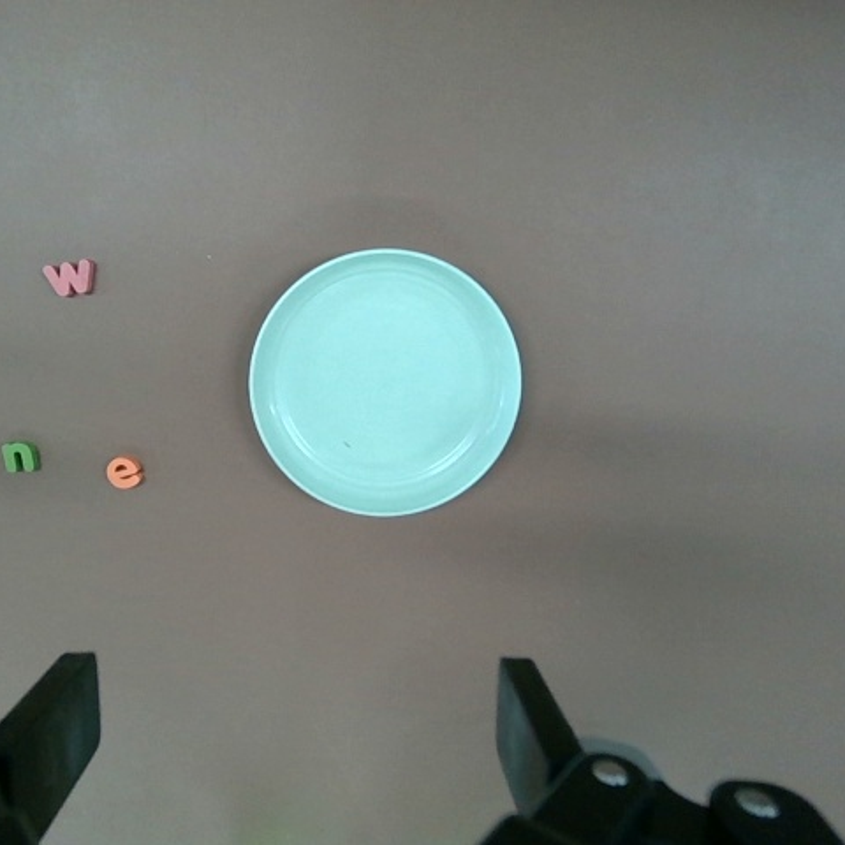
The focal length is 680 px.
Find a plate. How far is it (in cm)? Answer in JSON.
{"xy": [386, 379], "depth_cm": 51.6}
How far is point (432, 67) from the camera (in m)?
0.467
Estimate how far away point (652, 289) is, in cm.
49.9
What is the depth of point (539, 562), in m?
0.555
